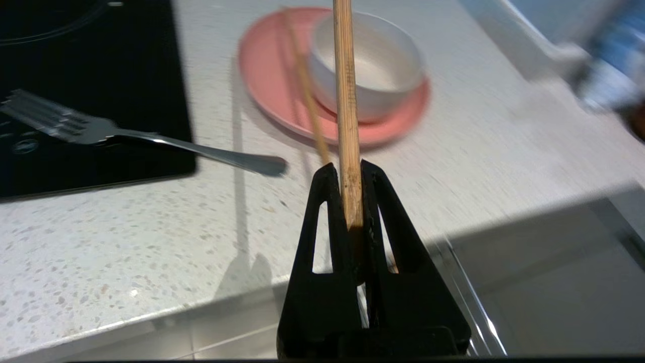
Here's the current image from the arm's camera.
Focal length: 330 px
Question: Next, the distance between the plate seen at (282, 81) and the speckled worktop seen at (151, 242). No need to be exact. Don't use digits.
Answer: twenty centimetres

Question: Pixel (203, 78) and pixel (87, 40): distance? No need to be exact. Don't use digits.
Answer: twelve centimetres

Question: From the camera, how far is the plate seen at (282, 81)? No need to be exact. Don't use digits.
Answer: thirty-four centimetres

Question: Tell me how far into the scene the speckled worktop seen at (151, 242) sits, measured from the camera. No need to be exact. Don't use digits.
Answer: twenty-four centimetres

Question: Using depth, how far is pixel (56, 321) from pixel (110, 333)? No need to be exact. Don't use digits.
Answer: three centimetres

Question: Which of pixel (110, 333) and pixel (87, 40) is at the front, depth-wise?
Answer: pixel (110, 333)

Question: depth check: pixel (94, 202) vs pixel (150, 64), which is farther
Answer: pixel (150, 64)

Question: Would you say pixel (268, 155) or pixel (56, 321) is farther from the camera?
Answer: pixel (268, 155)

